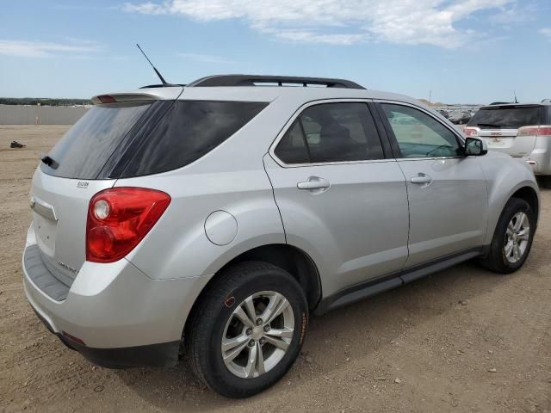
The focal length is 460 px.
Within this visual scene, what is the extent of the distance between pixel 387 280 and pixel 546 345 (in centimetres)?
115

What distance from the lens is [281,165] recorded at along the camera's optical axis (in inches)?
103

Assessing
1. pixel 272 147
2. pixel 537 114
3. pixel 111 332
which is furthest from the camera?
pixel 537 114

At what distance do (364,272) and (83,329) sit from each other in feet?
5.80

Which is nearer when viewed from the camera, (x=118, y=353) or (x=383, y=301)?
(x=118, y=353)

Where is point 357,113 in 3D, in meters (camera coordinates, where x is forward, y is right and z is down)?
(3.19, 0.57, -0.65)

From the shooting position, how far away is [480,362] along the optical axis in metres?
2.97

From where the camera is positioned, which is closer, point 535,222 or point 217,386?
point 217,386

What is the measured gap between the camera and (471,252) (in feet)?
13.2

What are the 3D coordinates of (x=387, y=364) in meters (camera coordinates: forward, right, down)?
(2.96, 0.72, 1.02)

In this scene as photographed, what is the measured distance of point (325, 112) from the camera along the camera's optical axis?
299 centimetres

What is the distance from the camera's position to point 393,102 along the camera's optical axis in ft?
11.3

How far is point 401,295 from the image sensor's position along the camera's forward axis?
4.01m

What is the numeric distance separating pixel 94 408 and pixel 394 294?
2551 mm

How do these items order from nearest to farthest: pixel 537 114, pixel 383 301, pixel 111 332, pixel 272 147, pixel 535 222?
pixel 111 332 < pixel 272 147 < pixel 383 301 < pixel 535 222 < pixel 537 114

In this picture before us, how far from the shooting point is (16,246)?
511cm

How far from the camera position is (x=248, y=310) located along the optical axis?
2.48 m

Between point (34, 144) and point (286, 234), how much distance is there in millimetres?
20426

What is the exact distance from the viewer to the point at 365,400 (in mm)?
2604

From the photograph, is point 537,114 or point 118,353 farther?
point 537,114

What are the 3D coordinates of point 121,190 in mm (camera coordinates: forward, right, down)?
(2148, -720, -75)

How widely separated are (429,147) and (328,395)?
208 centimetres

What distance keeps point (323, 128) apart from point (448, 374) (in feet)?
5.64
